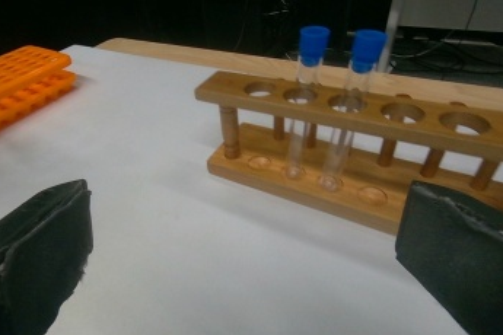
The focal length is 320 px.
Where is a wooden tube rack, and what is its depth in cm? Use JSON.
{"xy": [489, 146], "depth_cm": 15.4}
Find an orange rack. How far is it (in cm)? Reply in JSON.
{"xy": [2, 89], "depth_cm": 39.1}
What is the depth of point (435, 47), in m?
1.69
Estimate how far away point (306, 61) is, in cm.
19.1
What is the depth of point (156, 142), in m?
0.34
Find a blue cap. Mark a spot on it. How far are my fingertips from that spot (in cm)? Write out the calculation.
Where the fingertips would meet: pixel (235, 193), depth: about 11.2 cm
Blue cap: pixel (312, 34), depth: about 18.2 cm
Forward = object depth - fingertip depth = 18.2 - 11.2 = 7.0 cm
Right of the fingertips: about 5.0 cm
Down from the fingertips: about -8.8 cm
Straight-line distance = sqrt(forward^2 + right^2 + down^2) = sqrt(7.0^2 + 5.0^2 + (-8.8)^2) = 12.3 cm
